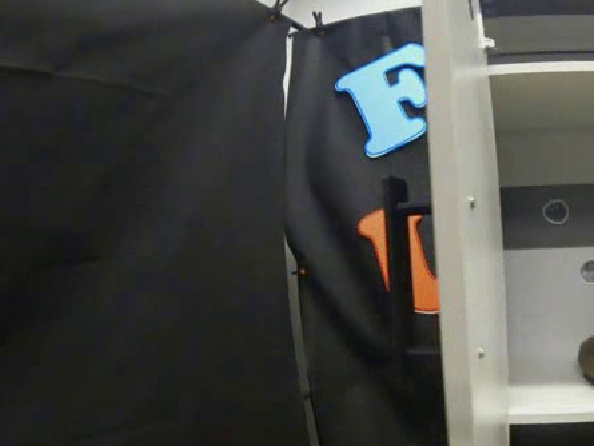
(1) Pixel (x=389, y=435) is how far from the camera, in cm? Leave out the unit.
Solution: 100.9
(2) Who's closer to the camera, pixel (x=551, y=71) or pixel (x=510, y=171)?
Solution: pixel (x=551, y=71)
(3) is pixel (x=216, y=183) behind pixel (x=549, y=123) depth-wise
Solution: yes
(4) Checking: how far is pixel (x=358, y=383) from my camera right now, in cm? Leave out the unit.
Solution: 105.5
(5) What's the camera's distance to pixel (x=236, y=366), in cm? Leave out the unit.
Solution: 92.5
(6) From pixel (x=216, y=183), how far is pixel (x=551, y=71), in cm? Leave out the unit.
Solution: 72.1
